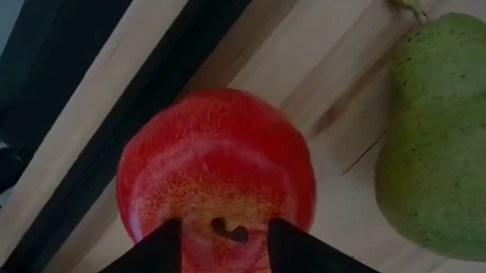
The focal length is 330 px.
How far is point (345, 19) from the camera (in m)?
0.142
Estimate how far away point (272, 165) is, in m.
0.101
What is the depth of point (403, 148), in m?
0.123
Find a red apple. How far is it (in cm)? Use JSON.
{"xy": [215, 181], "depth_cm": 10.2}
